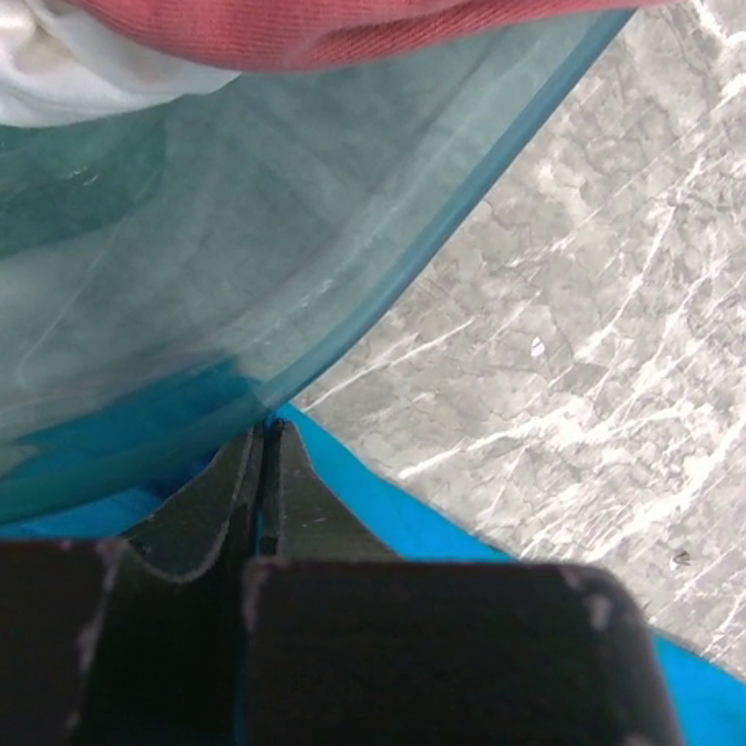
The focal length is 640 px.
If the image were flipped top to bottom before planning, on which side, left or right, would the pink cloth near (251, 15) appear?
left

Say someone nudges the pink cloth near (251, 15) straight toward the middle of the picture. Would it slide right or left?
right

